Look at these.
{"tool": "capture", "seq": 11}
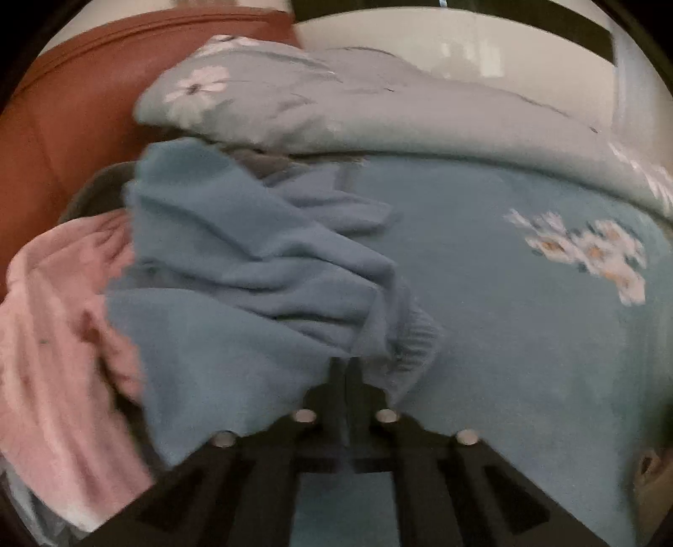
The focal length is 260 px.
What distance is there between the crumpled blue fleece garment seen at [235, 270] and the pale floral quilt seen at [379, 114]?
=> ~0.345 meters
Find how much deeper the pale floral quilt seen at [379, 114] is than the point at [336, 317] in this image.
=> ~0.189 meters
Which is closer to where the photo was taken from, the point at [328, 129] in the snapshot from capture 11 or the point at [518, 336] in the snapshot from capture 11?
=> the point at [518, 336] in the snapshot from capture 11
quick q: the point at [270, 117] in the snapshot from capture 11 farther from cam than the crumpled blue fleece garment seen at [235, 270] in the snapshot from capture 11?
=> yes
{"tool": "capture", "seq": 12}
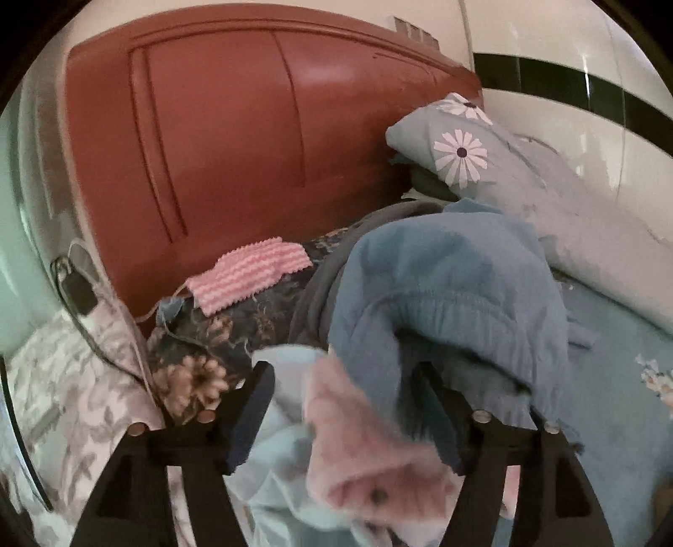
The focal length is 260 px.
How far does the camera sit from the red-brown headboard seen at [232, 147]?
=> ~0.340 meters
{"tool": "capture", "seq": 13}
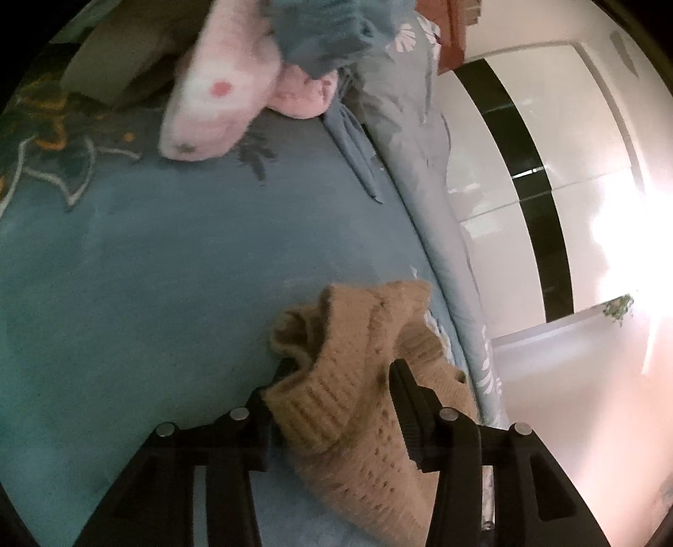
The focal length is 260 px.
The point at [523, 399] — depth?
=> ~2.015 meters
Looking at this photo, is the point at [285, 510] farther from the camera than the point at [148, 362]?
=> yes
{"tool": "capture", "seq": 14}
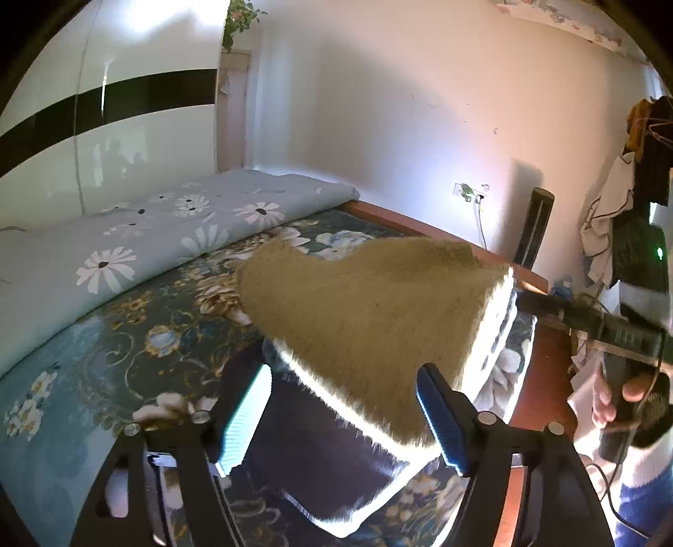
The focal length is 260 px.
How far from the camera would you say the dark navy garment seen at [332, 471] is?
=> ~0.156 meters
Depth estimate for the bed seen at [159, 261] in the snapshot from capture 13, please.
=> ~0.082 meters
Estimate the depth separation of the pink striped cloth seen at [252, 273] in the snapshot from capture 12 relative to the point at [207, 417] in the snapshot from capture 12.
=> ~0.332 meters
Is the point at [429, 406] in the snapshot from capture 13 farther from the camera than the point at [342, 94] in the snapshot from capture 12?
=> no
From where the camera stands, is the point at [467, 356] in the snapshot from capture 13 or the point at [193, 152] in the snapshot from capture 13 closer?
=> the point at [193, 152] in the snapshot from capture 13
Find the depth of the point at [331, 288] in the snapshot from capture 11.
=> ~0.148 meters
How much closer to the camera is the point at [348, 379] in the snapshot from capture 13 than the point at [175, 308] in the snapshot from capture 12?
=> 0.243 meters
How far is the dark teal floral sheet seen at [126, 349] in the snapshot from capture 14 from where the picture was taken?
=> ~0.309 meters
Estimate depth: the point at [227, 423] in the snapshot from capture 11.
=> ~0.098 meters
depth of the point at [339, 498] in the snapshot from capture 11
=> ~0.101 meters
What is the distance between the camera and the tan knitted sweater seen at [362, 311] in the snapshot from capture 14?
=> ~0.180 meters
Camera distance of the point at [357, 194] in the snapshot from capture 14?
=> ~0.918 meters
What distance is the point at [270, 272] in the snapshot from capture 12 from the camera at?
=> ~0.414 meters
